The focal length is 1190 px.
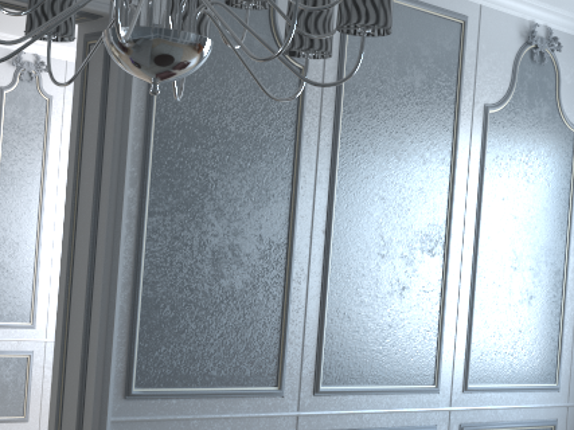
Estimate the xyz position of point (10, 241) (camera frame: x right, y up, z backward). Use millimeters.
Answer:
(-1921, -184, -8270)

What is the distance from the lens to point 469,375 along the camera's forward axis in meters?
5.94

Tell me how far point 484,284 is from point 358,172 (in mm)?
1066

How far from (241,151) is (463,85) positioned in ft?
4.77

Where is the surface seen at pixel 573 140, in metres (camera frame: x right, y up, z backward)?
(1.55, 0.40, -6.49)

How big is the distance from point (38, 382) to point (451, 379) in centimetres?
367

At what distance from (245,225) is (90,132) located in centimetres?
75

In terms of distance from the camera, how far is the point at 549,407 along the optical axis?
6.39 metres

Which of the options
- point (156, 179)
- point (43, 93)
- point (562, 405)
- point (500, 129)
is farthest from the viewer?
point (43, 93)

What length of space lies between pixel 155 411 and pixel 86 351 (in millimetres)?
372

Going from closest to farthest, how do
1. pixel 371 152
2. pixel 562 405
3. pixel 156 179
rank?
pixel 156 179
pixel 371 152
pixel 562 405

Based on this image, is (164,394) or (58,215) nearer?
(164,394)

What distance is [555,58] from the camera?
634 cm

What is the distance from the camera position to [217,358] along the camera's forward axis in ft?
15.9

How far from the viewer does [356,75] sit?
211 inches

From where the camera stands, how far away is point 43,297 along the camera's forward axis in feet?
27.7

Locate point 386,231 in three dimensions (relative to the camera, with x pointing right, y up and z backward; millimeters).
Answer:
(459, -79, -5507)

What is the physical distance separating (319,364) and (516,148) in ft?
5.64

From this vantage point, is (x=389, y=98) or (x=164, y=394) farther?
(x=389, y=98)

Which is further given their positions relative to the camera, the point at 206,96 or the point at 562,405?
the point at 562,405

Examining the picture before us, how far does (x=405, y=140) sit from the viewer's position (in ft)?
18.3

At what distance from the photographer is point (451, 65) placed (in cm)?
579

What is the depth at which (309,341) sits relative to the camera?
204 inches
